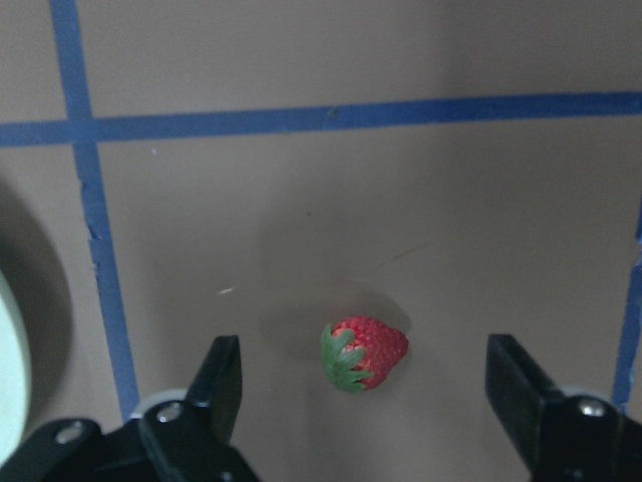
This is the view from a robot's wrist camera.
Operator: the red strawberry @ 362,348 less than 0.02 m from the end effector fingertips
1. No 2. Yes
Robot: 1. No
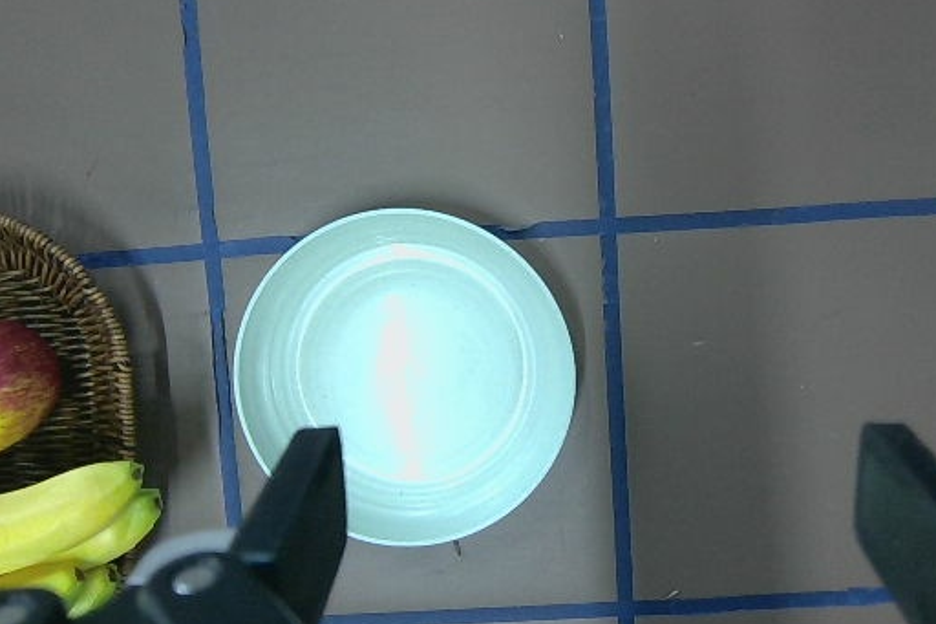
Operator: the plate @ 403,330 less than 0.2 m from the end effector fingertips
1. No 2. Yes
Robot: 1. No
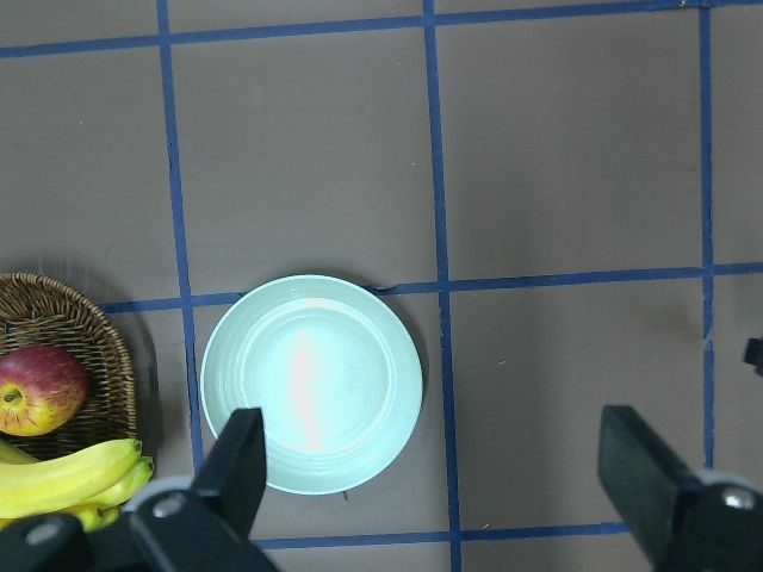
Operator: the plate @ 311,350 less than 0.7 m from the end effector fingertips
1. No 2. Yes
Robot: 2. Yes
